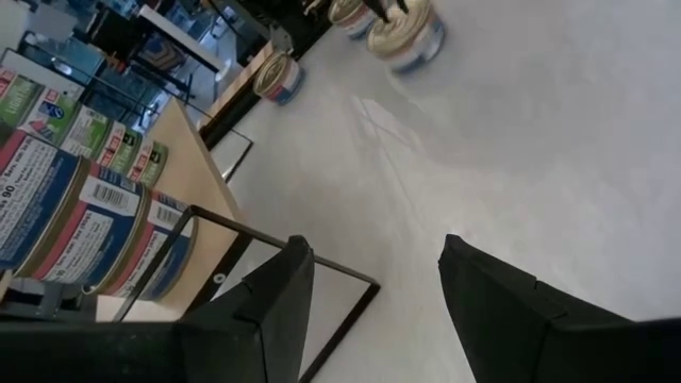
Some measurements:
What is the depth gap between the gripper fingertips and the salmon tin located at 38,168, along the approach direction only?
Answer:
About 9.1 cm, forward only.
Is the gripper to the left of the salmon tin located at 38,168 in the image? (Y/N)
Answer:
N
